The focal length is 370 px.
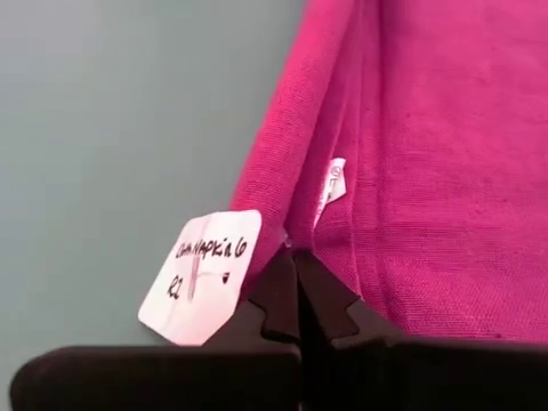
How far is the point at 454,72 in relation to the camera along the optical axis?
15.4 cm

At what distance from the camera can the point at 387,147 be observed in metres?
0.141

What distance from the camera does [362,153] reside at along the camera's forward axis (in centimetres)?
13.9

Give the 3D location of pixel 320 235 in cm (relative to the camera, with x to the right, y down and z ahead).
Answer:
(1.5, 1.0, 12.2)

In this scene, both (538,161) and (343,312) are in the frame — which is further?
(538,161)

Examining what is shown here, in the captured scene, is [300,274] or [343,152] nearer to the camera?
[300,274]

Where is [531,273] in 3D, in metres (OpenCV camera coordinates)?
(0.083, 0.022, 0.125)

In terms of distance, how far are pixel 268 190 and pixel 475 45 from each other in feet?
0.377

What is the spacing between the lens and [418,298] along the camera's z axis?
117mm

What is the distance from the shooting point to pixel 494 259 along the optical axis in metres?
0.126

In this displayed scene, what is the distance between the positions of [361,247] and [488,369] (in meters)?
0.089

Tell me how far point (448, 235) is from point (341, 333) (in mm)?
81

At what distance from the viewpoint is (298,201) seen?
0.404 feet

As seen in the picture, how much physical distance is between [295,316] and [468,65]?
138mm

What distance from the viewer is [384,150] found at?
14.1 cm

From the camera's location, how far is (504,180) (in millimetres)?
138

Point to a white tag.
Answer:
(201,274)

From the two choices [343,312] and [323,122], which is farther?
[323,122]
